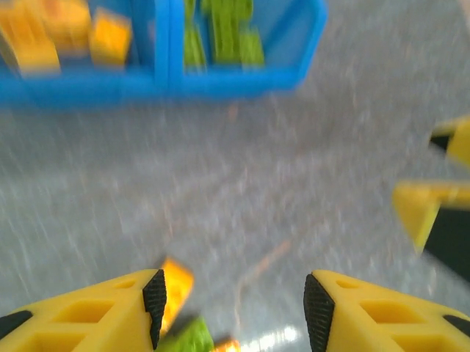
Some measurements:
Q1. Which direction, right or left, do you sweep the orange lego seen at (111, 32) to get it farther from the gripper, as the camera sees it?
A. left
B. right
A1. A. left

Q2. If the orange lego seen at (111, 32) were turned to face the lime green plastic brick seen at (252, 54), would it be facing to the left or right in the photo?
A. left
B. right
A2. B. right

